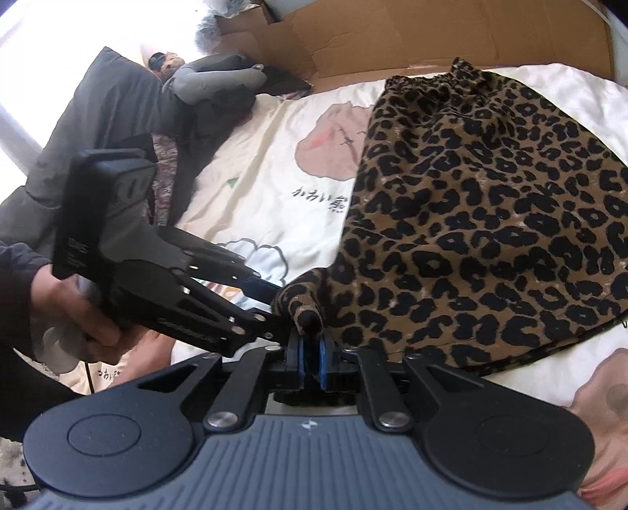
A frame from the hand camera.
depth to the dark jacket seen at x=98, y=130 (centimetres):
57.7
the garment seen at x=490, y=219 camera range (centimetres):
20.5
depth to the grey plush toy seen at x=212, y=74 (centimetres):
61.4
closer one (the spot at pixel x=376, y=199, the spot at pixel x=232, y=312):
spot at pixel x=232, y=312
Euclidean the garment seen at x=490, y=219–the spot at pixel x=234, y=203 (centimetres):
36.5
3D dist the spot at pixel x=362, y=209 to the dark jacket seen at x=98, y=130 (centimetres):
77.1
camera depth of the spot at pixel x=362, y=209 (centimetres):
27.1
